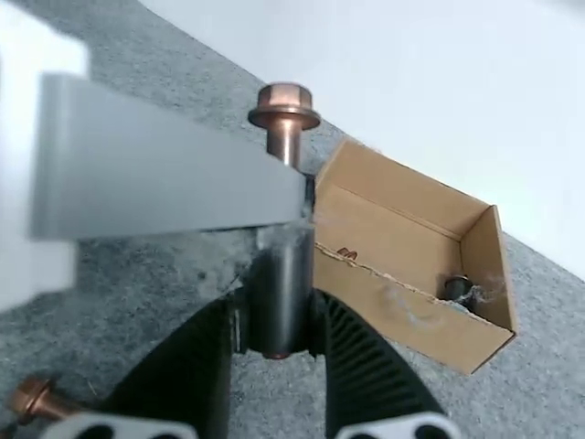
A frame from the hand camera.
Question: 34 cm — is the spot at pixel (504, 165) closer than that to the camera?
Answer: No.

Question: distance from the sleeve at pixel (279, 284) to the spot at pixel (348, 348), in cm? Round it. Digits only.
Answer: 3

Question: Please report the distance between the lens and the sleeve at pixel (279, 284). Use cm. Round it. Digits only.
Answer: 12

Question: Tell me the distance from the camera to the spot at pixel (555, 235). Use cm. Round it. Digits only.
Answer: 42

